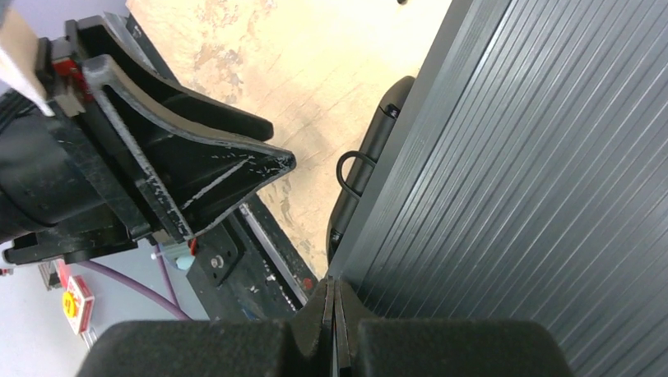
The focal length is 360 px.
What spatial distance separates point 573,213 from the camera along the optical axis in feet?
0.341

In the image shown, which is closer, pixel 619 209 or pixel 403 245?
pixel 619 209

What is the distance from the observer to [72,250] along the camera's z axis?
0.284 m

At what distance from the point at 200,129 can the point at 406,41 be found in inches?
5.43

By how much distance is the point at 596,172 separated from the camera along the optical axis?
101 millimetres

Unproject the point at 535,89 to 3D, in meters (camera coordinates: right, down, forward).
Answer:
(0.059, -0.029, 0.103)

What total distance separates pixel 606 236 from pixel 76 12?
59.8cm

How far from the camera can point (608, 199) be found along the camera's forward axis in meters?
0.100

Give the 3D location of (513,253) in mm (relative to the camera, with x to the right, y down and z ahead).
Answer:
(58, 21, 113)

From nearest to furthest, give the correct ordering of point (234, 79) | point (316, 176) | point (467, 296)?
point (467, 296)
point (316, 176)
point (234, 79)

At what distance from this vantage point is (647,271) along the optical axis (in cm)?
9.6

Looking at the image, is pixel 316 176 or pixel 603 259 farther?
pixel 316 176

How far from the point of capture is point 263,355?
0.037 meters

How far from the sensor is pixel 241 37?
325mm

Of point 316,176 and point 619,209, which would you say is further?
point 316,176

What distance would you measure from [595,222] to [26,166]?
225mm

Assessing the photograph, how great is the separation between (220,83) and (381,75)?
0.183 meters

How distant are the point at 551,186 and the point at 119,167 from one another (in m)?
0.180

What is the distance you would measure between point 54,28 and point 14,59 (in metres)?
0.444

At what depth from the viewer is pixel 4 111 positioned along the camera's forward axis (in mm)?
164

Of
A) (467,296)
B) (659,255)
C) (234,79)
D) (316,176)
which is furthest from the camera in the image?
(234,79)

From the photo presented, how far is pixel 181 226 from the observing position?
19.6 cm

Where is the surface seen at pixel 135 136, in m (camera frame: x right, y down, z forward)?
(-0.091, -0.024, 0.164)
